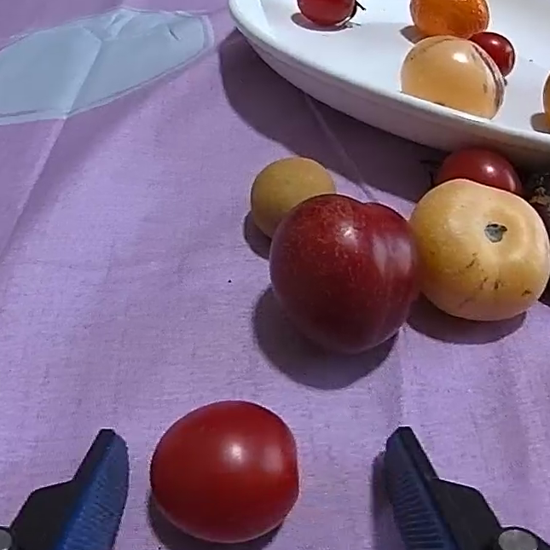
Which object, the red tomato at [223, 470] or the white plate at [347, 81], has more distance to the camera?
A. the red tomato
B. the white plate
B
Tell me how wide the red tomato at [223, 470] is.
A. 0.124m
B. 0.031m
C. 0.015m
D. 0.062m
B
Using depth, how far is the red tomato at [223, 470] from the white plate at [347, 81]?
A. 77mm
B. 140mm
B
